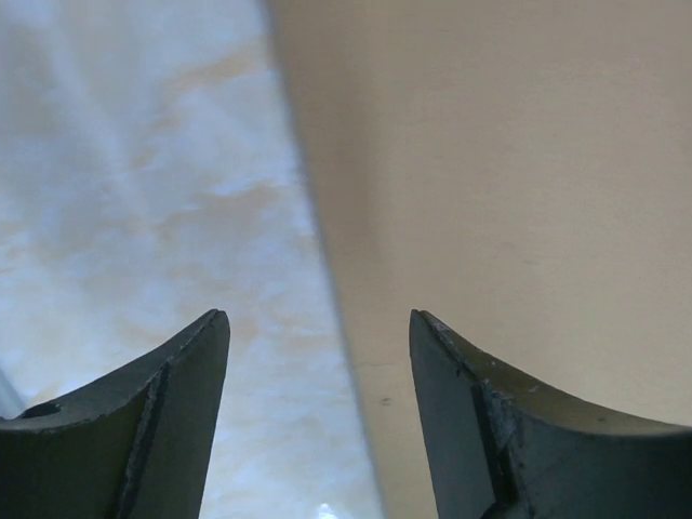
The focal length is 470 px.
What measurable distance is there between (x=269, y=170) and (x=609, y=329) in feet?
0.59

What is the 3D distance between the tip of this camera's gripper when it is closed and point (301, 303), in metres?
0.06

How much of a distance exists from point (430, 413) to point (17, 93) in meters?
0.18

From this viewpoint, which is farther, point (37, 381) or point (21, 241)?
point (37, 381)

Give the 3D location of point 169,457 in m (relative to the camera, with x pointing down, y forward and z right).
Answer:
(0.038, 0.088, -0.034)

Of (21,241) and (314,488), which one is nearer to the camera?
(21,241)

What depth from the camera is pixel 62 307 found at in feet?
0.66

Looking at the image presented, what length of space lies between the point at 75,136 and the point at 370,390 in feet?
0.57

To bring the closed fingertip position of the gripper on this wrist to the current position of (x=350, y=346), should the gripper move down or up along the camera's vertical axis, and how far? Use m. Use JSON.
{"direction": "down", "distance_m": 0.022}

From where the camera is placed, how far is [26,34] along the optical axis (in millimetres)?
160

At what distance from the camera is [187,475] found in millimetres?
101

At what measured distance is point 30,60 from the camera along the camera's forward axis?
163 mm

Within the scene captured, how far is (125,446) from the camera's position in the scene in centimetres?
6.8

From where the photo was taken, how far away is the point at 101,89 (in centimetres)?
16.9

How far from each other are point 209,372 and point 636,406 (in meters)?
0.24

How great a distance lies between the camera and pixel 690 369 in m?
0.25

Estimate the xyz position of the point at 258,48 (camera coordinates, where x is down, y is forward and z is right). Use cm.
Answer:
(-7.8, 17.0, -3.2)

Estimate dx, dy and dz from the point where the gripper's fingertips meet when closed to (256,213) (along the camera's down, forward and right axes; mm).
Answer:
(-39, 45, -29)

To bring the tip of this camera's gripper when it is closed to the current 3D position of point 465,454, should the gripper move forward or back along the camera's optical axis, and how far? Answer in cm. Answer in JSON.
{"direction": "back", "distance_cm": 5.5}

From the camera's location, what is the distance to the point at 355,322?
8.61 inches

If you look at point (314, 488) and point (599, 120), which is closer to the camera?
point (599, 120)

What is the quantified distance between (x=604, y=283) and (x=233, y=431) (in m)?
0.20

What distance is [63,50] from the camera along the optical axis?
0.535 feet

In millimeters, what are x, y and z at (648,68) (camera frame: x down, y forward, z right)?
(-75, 188, 118)

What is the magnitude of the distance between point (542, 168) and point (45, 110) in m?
0.20

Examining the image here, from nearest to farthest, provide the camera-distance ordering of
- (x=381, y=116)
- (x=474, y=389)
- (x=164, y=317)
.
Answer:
(x=474, y=389) < (x=381, y=116) < (x=164, y=317)

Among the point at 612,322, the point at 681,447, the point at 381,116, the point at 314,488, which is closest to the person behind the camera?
the point at 681,447
